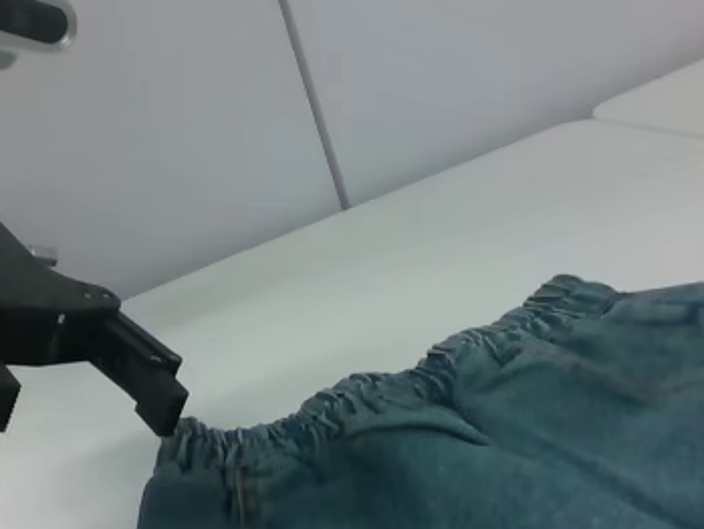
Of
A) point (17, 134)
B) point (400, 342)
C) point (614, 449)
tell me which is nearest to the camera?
point (614, 449)

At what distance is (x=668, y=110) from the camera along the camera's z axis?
2.953 feet

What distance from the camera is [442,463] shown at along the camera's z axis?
19.46 inches

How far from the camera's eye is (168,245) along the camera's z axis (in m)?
0.893

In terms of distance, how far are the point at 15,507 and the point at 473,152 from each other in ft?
1.567

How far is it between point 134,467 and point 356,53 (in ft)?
1.290

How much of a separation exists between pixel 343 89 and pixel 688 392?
45.4 cm

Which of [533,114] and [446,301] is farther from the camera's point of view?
[533,114]

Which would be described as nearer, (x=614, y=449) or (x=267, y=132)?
(x=614, y=449)

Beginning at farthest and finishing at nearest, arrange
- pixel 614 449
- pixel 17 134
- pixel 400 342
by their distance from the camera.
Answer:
pixel 17 134, pixel 400 342, pixel 614 449

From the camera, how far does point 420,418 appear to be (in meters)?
0.531

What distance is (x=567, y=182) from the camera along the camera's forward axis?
830 millimetres

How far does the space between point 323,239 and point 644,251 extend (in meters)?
0.272

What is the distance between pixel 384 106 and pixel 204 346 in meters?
0.262

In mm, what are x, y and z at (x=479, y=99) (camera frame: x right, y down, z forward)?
(94, -123, 938)

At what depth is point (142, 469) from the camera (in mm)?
609

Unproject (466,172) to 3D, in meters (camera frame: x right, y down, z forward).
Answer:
(0.085, -0.068, 0.926)

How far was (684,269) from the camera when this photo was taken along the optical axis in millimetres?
638

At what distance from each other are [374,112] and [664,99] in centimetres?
21.2

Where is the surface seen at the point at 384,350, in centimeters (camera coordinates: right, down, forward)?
(1.8, 4.6, 65.9)

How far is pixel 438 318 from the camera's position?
679 mm

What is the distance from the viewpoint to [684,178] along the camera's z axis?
0.764 metres

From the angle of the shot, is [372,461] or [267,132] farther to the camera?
[267,132]
